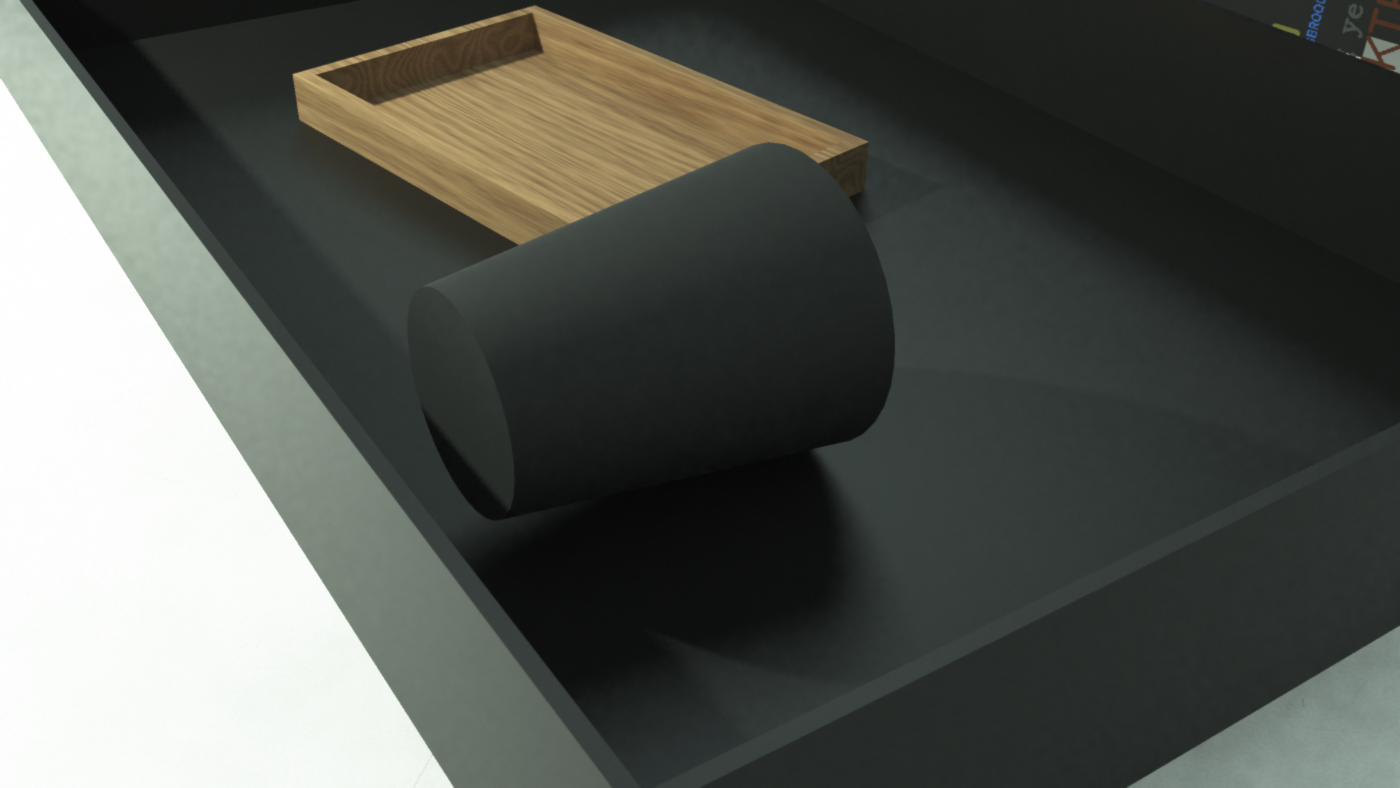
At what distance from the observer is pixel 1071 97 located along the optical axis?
2.125ft

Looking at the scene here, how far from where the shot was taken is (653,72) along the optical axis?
651 mm

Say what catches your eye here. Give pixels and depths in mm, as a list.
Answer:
- tray (547, 120): 639 mm

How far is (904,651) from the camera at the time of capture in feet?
1.220

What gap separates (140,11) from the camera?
713mm

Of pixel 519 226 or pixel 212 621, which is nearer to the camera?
pixel 212 621

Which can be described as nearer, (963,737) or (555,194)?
(963,737)

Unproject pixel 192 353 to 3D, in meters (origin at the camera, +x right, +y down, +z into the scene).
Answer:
(-0.162, -0.013, 0.461)

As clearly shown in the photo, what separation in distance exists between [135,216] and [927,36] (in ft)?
1.319

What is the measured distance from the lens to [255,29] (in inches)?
28.88

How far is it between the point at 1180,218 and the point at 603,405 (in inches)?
12.33

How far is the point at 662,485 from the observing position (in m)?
0.428

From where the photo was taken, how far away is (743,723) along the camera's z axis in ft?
1.150

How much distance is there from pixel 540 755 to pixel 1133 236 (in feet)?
1.236

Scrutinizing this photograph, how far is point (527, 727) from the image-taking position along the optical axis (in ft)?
0.895

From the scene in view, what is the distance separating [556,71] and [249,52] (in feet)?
0.506

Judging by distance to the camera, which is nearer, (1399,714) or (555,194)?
(1399,714)

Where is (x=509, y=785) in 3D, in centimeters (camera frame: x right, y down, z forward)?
(-3.9, 8.0, 29.5)
